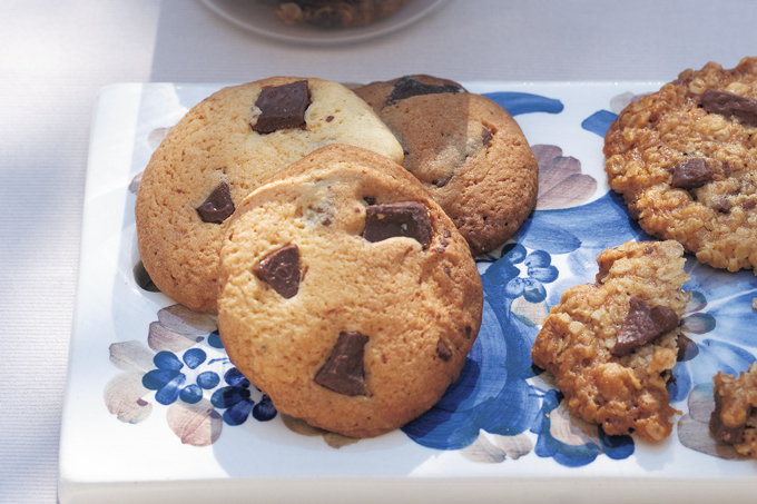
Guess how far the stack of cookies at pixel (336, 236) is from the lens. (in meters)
0.246 m.
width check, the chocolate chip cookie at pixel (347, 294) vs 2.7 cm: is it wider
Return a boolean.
True
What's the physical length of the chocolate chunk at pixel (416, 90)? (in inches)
0.9 in.
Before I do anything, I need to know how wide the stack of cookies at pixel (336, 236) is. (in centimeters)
8.9 cm.
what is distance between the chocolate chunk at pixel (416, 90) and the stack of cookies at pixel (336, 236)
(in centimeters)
7.3 cm.
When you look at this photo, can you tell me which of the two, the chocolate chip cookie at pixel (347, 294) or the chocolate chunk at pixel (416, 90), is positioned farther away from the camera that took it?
The chocolate chunk.
